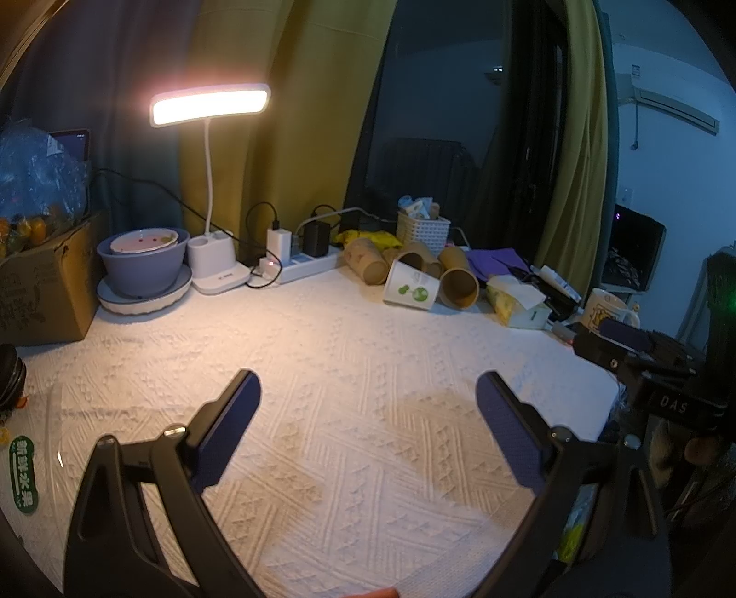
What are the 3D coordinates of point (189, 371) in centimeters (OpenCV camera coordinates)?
(-18.8, 7.9, 25.1)

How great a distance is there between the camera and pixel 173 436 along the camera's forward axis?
63 mm

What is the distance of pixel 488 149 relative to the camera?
990 mm

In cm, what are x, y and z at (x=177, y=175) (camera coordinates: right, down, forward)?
(-31.3, -20.3, 35.9)

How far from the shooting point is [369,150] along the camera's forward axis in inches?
23.62

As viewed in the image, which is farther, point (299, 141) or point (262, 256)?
point (262, 256)

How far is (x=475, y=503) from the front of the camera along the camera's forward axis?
0.171 meters

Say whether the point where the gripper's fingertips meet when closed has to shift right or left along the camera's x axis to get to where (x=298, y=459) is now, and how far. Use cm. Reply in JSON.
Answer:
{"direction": "left", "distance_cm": 5.4}

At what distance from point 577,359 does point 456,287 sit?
259 millimetres

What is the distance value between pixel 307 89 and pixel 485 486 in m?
0.609

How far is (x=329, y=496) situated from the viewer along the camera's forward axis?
0.562 ft

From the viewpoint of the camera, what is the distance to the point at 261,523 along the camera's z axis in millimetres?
138

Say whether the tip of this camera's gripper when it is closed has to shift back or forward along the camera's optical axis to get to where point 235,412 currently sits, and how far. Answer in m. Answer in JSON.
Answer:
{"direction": "back", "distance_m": 0.045}

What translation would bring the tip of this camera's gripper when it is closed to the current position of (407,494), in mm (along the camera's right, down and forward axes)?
(33, 119, 49)

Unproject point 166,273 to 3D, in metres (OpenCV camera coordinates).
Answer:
(-0.293, -0.035, 0.337)

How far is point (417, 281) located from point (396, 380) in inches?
7.26

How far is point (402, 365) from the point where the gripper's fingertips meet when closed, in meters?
0.210

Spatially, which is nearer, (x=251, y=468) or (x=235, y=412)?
(x=235, y=412)

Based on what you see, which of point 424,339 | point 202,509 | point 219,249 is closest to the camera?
point 202,509

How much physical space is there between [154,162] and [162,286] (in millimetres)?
215

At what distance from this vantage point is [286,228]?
0.532 m

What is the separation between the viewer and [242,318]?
1.191ft

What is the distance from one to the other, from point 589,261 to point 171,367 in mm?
1358

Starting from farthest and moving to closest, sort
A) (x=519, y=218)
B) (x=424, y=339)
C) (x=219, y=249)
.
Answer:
(x=519, y=218), (x=219, y=249), (x=424, y=339)

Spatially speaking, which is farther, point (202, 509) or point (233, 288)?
point (233, 288)

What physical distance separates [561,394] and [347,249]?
44.9cm

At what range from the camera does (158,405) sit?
20.0 cm
